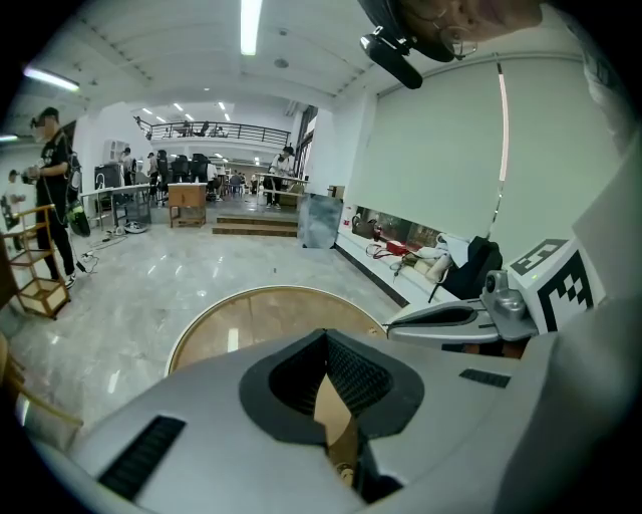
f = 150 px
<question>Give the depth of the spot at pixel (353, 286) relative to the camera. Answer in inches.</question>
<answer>58.5</answer>
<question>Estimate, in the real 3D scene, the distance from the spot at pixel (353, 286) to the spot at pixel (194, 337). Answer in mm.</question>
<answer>1364</answer>
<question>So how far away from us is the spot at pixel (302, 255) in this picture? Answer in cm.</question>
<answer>193.7</answer>
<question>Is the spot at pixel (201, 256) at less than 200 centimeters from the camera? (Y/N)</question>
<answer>Y</answer>
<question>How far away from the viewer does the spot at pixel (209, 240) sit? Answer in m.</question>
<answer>1.806</answer>
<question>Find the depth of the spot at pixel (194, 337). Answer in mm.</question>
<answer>289</answer>
